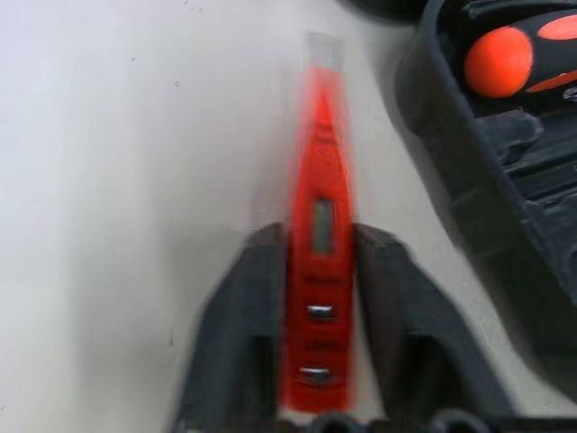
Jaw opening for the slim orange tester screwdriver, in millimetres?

roughly 17 mm

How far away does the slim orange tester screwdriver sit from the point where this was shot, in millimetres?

roughly 91 mm

